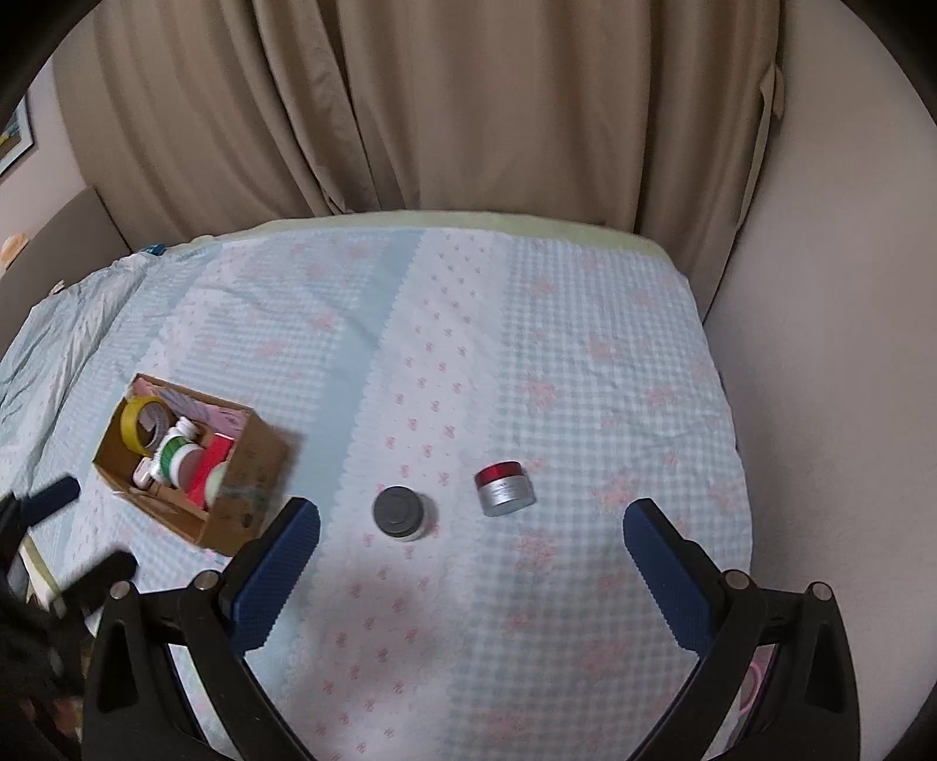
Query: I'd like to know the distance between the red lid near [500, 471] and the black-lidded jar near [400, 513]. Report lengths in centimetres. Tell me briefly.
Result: Around 10.5 centimeters.
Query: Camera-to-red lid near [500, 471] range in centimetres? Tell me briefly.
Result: Somewhere near 34.7 centimeters.
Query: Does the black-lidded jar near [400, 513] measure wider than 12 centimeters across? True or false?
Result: false
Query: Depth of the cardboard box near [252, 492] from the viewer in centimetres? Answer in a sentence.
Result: It's about 35.1 centimeters away.
